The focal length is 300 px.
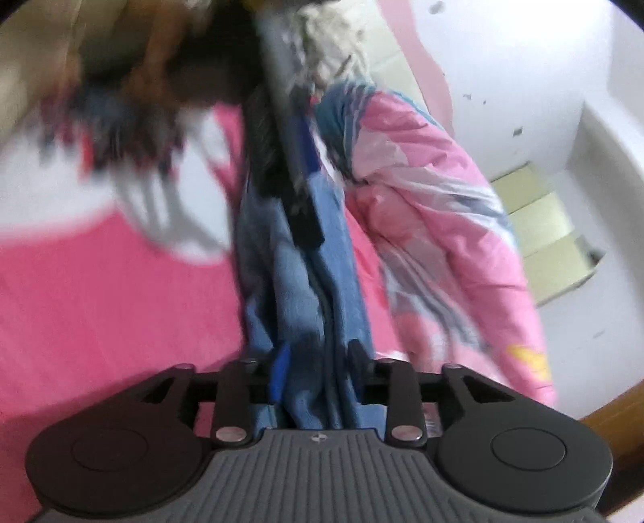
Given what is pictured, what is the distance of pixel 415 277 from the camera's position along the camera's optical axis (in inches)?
21.30

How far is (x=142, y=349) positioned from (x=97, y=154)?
0.106m

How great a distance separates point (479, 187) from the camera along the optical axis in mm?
505

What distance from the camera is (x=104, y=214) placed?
0.381 ft

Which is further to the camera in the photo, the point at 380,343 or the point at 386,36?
the point at 386,36

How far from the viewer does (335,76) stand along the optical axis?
2.615ft

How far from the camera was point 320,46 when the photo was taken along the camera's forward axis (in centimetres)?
71.0

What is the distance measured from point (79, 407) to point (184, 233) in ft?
0.374

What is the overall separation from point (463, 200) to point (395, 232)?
0.149 meters

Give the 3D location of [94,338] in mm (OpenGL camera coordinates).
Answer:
(-88, -25, -92)

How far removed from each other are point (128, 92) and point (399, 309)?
1.634 ft

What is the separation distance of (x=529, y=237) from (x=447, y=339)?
195.0cm

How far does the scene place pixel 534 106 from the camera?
141.8 cm

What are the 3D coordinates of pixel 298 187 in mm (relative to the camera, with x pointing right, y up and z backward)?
(-8, 35, -119)

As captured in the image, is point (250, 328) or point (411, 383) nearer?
point (411, 383)

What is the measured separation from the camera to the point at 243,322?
0.177 meters

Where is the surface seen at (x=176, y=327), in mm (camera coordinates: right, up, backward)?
(-69, -26, -133)

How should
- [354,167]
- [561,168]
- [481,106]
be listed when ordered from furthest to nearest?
1. [561,168]
2. [481,106]
3. [354,167]

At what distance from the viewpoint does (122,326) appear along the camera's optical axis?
10.6 cm

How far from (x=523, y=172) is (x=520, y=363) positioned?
2234mm

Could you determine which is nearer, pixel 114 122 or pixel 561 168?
pixel 114 122

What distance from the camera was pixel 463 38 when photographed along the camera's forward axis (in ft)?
3.283

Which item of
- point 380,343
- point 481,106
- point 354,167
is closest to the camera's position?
point 380,343
